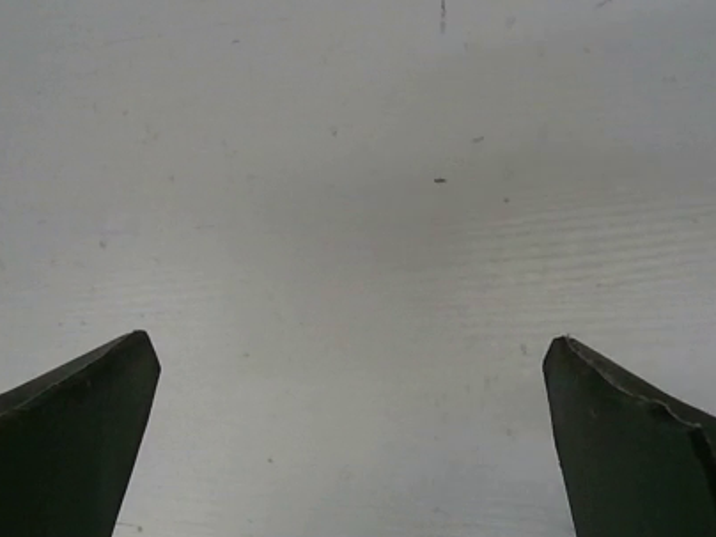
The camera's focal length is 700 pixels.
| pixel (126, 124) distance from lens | 33.4 centimetres |
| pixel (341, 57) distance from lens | 29.5 centimetres |
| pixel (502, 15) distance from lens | 27.0 centimetres |
